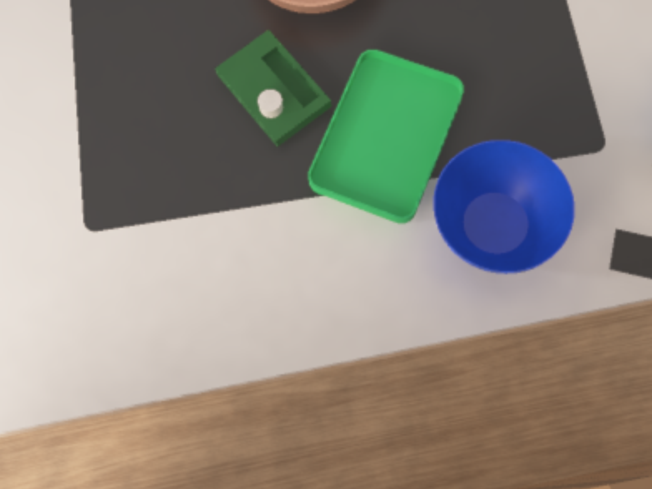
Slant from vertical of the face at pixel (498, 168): 35 degrees
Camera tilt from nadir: 16 degrees
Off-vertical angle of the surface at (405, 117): 90 degrees
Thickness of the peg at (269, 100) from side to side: 1.1 inches
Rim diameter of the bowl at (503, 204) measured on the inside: 5.7 inches
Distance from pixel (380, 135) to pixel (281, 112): 4.7 inches
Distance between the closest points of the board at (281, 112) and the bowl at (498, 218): 6.7 inches
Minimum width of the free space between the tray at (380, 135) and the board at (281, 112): 0.4 inches
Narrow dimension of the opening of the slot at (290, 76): 1.0 inches
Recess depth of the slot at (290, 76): 0.5 inches
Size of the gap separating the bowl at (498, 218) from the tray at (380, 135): 1.1 inches
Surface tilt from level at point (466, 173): 59 degrees
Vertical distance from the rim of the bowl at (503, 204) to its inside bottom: 2.6 inches
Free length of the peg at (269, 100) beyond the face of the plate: 0.8 inches
